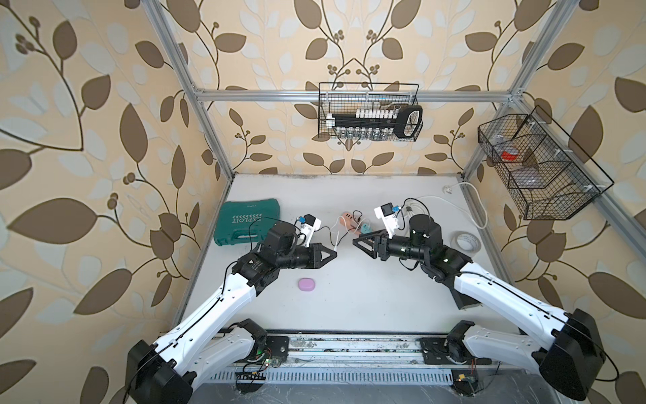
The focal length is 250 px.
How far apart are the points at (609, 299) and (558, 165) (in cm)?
36.9
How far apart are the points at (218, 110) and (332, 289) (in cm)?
83.1
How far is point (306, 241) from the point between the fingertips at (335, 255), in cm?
11.2
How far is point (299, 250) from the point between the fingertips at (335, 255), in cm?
13.1
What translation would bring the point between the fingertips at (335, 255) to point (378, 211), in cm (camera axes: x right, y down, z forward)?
11.4, -13.0, -5.9
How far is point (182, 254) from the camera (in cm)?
88.6
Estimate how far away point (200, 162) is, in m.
1.03
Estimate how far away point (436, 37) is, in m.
0.80
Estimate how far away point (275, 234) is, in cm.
56.2
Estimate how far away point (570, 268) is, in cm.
71.9
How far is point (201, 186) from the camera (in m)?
1.03
